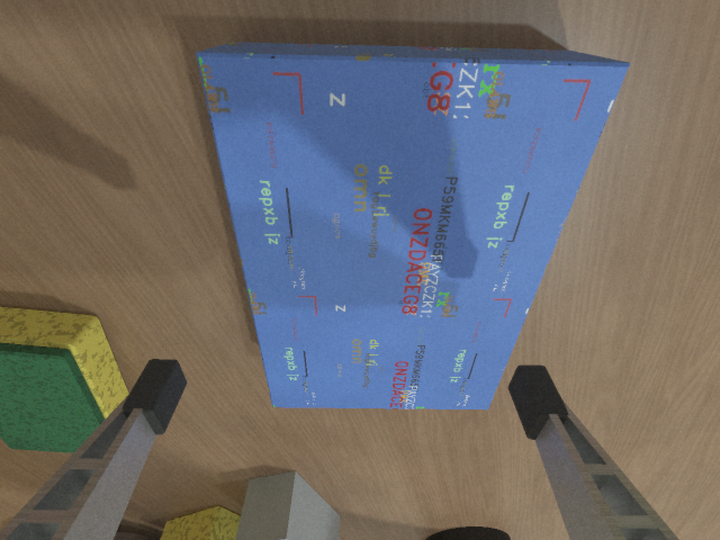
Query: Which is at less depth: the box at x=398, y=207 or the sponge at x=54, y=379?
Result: The box
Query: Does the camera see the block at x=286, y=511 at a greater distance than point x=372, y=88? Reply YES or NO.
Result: YES
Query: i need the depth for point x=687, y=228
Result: 150 mm
